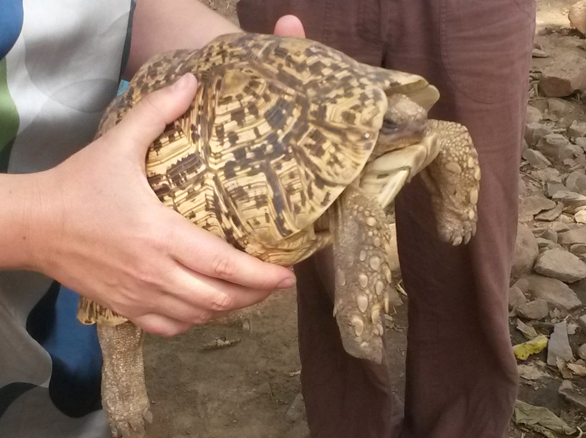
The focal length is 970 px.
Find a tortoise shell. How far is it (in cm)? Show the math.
Pixel: (262, 134)
Edges: (147, 165), (408, 85)
Span in pixels = sqrt((408 - 147)^2 + (165 - 85)^2) = 273 px
True span: about 17.0 cm
Depth = focal length * true span / span in pixels = 970 * 17.0 / 273 = 60.4 cm
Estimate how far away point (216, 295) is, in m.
0.594
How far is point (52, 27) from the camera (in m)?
0.603
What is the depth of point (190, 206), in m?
0.612
